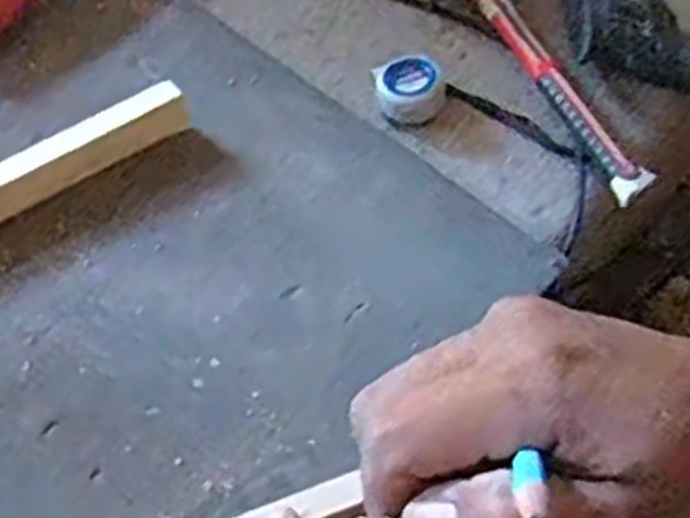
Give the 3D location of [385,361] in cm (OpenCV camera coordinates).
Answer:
(2.7, 6.7, 65.9)

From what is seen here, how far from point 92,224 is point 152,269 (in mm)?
63

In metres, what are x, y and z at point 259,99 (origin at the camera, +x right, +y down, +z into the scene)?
(-0.068, -0.129, 0.792)

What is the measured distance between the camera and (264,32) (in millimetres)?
834

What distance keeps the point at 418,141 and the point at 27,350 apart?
0.324 m

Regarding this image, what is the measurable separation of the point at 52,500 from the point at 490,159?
400 mm

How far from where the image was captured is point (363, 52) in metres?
0.825

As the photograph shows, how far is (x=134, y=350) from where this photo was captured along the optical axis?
65.6 centimetres

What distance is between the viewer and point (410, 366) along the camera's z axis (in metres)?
0.269

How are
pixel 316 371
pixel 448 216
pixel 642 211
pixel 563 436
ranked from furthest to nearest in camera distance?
1. pixel 642 211
2. pixel 448 216
3. pixel 316 371
4. pixel 563 436

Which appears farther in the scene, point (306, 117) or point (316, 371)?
point (306, 117)

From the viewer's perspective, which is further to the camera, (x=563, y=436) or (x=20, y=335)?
(x=20, y=335)

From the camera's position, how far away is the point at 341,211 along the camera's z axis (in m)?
0.727

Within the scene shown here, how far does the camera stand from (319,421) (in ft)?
2.074

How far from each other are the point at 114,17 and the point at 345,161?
24.5cm

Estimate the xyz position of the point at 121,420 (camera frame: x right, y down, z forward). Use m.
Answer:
(-0.139, 0.100, 0.631)

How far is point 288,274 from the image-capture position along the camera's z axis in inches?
27.26

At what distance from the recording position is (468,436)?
0.791 ft

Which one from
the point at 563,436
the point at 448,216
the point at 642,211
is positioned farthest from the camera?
the point at 642,211

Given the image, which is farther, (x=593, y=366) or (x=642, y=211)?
(x=642, y=211)

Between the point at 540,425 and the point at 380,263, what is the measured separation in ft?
1.534

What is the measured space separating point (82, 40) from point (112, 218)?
7.21 inches

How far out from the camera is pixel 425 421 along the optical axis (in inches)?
9.56
